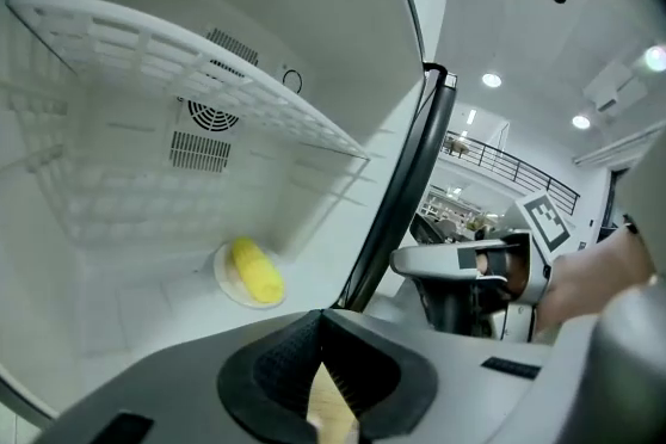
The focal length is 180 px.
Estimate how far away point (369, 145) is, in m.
0.27
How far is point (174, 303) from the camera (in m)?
0.19
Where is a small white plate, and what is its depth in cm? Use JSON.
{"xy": [226, 273], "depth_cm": 28.0}
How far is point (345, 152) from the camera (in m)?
0.28
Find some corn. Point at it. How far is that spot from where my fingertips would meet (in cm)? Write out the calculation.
Where the fingertips would meet: pixel (329, 306), depth ≈ 11.0 cm
Corn: pixel (258, 272), depth ≈ 25.0 cm
Forward = object depth − fingertip depth = 25.0 − 11.0 = 14.0 cm
Right of the fingertips ≈ -9.3 cm
Down from the fingertips ≈ 1.7 cm
Straight-line distance = √(forward² + right² + down²) = √(14.0² + (-9.3)² + 1.7²) = 16.9 cm
